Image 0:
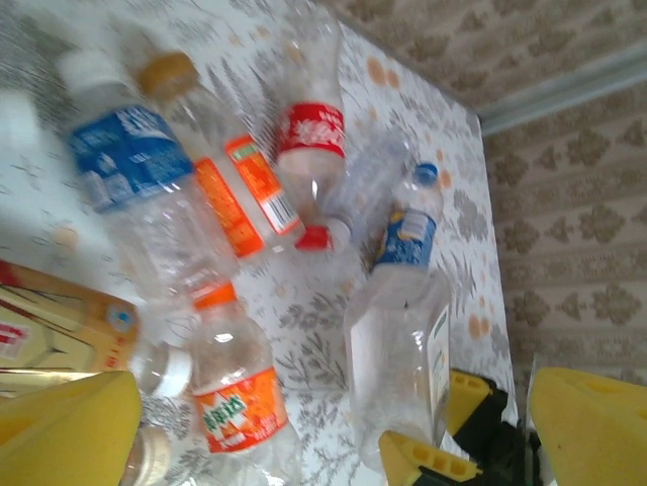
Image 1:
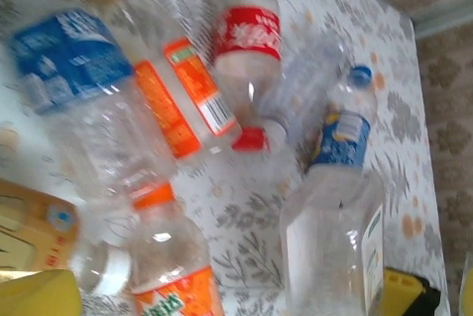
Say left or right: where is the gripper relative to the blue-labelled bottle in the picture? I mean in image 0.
Right
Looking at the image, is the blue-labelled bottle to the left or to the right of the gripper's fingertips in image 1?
Left
